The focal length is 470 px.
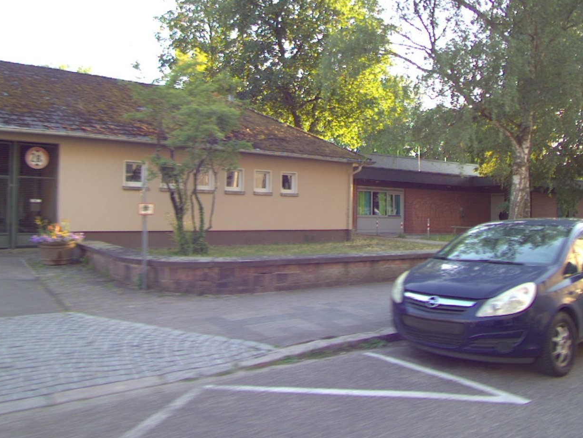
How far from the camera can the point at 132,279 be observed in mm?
7889

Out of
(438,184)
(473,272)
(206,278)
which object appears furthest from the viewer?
(438,184)

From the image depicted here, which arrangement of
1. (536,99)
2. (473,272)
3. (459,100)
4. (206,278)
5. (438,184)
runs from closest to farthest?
(473,272), (206,278), (536,99), (459,100), (438,184)

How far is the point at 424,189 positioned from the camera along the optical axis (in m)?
32.8

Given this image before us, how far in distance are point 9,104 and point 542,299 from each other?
1354cm

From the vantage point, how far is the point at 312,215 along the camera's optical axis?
61.9ft

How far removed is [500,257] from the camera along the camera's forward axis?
5.39m

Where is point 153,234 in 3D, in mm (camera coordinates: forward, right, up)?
(14788, -4472, -470)

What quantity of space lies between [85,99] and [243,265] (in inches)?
405

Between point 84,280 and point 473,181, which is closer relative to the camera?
point 84,280

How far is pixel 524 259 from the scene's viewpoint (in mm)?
5288

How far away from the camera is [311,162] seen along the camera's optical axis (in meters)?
18.8

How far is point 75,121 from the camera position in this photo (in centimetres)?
1303

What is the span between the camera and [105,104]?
15101mm

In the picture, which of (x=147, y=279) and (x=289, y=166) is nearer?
(x=147, y=279)

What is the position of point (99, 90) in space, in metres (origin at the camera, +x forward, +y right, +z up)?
(16.15, -6.93, 4.45)

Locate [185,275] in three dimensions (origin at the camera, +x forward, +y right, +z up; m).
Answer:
(7.74, -1.79, -0.91)

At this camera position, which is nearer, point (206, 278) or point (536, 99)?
point (206, 278)

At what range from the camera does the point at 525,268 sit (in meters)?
4.93

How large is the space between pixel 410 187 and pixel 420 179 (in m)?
0.94

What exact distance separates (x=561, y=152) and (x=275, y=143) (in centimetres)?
1795

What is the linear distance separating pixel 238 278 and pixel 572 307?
4618mm

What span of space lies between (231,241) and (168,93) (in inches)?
256
